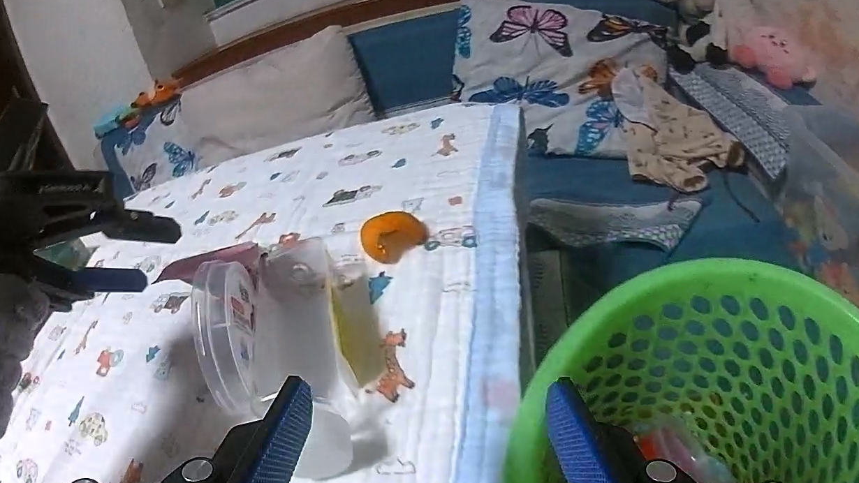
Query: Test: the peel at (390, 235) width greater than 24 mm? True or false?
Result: true
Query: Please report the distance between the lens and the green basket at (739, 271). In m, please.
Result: Its depth is about 0.223 m.
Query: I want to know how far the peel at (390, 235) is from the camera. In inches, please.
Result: The camera is 12.6 in from the peel at (390, 235).
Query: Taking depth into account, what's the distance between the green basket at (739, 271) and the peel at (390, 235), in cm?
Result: They're about 24.8 cm apart.
